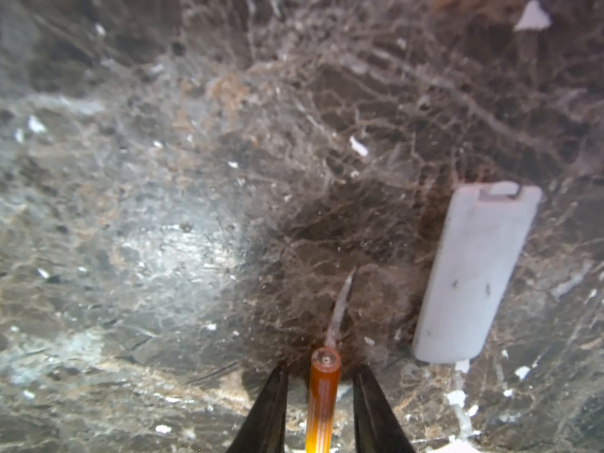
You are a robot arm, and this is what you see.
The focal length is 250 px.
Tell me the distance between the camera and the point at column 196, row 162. Looks like 0.073 metres.
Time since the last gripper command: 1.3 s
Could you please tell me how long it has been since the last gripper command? 1.3 s
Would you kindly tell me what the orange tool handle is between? The two dark gripper jaws
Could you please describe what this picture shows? A gripper with dark jaws is around an orange-handled tool with a thin pointed tip, above a brown veined stone-like surface where a small white plastic piece lies.
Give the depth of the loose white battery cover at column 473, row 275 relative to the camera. Around 0.072 metres.
